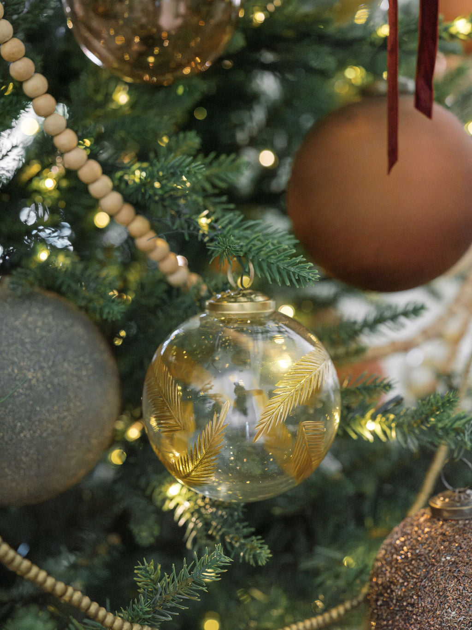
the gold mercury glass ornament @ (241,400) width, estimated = 7.8 cm.
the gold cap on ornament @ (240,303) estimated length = 2.9 cm.
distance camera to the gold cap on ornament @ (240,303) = 35.0 cm.
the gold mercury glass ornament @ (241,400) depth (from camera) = 32.7 cm.
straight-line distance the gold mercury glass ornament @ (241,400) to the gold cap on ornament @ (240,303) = 4.4 cm.
